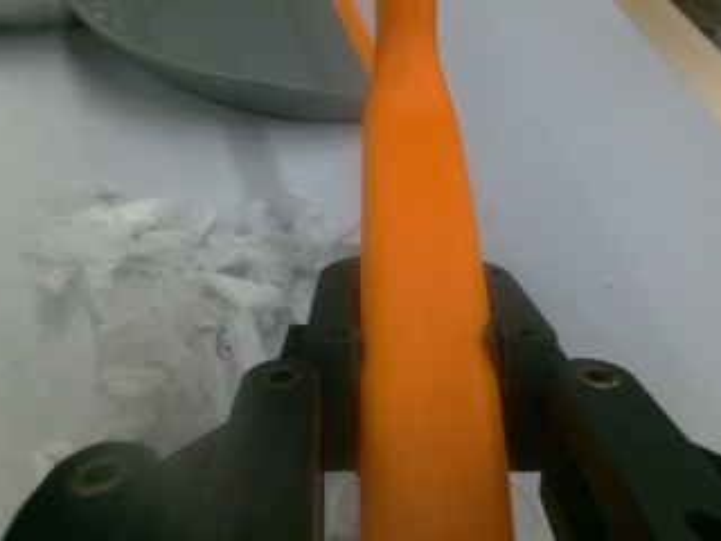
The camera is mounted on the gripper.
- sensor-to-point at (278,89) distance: 21.7 centimetres.
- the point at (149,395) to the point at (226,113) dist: 13.6 centimetres.
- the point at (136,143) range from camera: 21.6 centimetres.
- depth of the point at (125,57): 24.3 centimetres.
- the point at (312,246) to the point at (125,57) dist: 14.3 centimetres.
